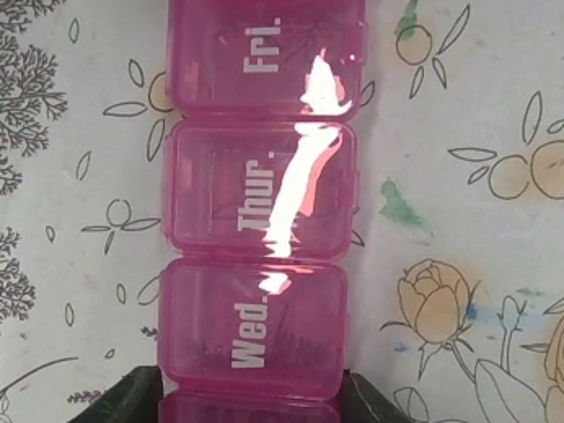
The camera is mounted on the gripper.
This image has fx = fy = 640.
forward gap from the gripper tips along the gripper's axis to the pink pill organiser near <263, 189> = 1.9 centimetres.
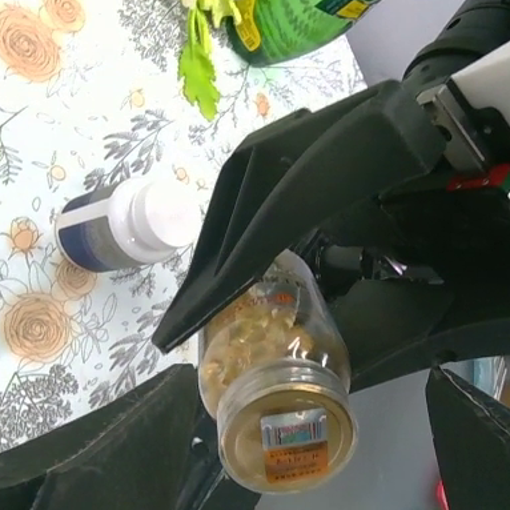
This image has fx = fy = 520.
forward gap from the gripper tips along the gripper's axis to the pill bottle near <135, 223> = 13.5 centimetres.
